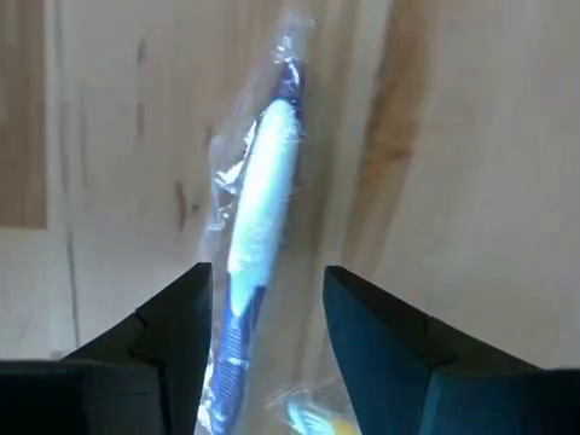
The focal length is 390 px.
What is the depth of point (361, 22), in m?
0.103
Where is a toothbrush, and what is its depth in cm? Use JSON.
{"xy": [267, 186], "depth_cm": 10.8}
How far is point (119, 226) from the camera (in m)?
0.111
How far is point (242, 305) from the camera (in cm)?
11.7
